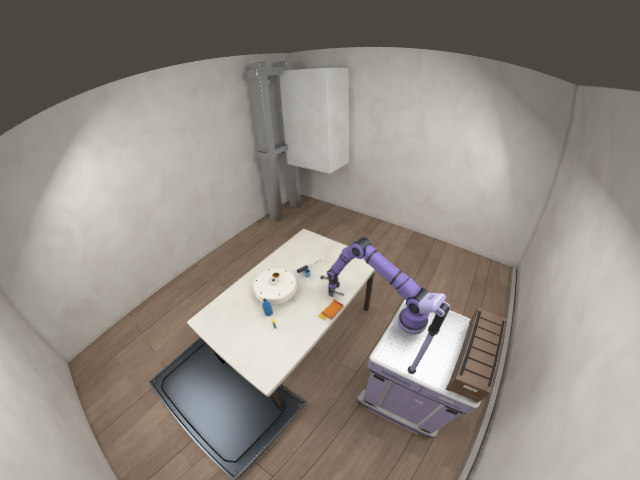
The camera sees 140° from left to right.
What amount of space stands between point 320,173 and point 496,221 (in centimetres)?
289.3

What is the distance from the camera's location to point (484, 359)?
107.1 cm

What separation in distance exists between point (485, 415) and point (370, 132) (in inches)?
142.38

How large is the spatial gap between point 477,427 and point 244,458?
76.91 inches

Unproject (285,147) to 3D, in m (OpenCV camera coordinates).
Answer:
(-0.514, -1.377, 3.699)

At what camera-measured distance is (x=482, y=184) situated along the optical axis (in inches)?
111.00

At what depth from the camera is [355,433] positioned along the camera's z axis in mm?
1691

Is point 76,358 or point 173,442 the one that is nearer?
point 173,442

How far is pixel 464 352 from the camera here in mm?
1141

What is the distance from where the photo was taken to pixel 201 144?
2.905 metres

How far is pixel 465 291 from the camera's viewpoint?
2810mm

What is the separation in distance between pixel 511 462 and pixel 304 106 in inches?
163.32

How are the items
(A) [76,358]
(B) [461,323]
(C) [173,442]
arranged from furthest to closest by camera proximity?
(A) [76,358], (C) [173,442], (B) [461,323]

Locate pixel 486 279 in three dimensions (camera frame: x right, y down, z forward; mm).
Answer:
(2189, 519, 2926)

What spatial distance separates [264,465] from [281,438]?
0.926 feet

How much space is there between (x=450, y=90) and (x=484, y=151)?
83.6 centimetres

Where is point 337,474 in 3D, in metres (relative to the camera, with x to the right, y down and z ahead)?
(0.133, 1.779, 1.414)

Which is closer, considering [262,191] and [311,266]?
[311,266]

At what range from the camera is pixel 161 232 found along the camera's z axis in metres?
2.845

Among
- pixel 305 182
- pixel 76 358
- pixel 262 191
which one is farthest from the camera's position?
pixel 305 182

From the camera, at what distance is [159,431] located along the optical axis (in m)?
1.589

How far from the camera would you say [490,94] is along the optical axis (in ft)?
7.168

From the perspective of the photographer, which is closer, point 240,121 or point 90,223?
point 90,223
